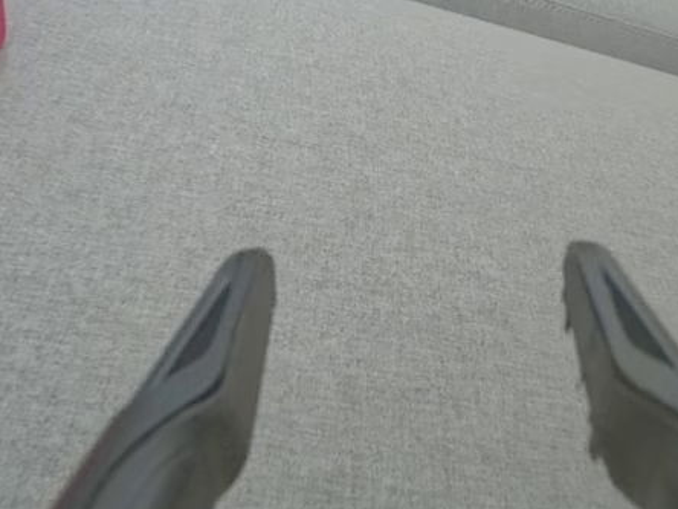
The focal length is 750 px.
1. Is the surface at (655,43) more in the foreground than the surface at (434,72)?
No
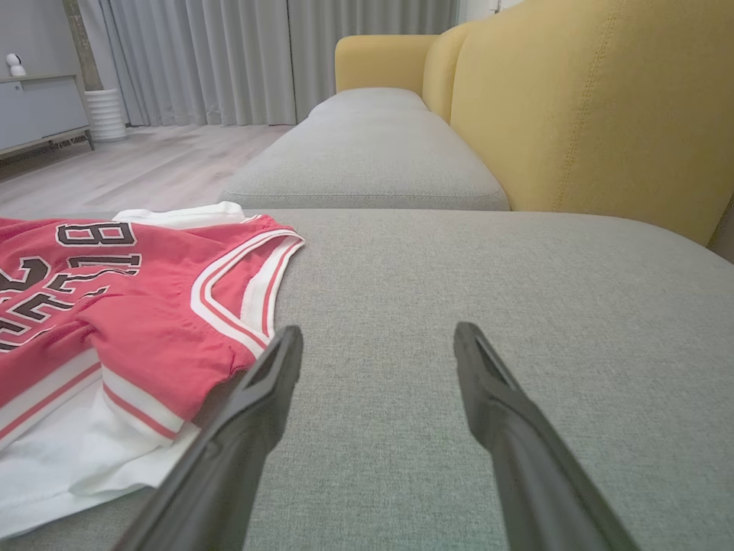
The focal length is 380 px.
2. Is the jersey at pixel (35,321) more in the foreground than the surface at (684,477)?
No
